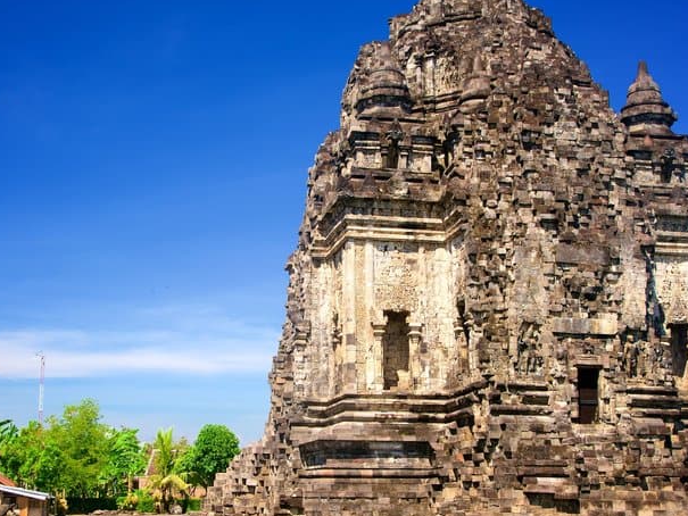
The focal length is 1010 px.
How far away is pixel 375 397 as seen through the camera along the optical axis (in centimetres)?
2117

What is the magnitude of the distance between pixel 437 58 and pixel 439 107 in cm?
155

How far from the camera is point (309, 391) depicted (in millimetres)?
24501

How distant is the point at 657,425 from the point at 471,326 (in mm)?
4064

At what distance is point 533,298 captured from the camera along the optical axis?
802 inches

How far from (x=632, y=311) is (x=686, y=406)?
394 cm

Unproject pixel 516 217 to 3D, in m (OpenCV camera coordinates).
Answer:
(3.58, -0.84, 20.94)

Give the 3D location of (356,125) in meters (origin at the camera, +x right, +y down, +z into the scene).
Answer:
(0.29, -3.06, 23.31)

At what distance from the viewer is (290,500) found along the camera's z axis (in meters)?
20.3

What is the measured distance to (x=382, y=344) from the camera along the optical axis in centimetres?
2214

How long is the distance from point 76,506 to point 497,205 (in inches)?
1411

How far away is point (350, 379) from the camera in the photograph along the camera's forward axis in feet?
70.0

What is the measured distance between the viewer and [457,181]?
21.9 meters

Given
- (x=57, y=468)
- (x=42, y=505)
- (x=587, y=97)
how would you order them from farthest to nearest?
(x=57, y=468)
(x=42, y=505)
(x=587, y=97)

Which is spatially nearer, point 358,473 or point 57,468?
point 358,473

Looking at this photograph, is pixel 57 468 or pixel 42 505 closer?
pixel 42 505

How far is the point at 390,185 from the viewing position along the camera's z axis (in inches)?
879

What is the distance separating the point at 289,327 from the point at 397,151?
763 cm

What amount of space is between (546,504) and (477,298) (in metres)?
4.69

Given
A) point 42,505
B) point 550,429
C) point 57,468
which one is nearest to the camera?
point 550,429

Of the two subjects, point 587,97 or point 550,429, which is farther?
point 587,97

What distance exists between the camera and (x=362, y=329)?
21816mm

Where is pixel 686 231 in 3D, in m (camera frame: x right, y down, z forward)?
(8.61, -0.67, 25.56)
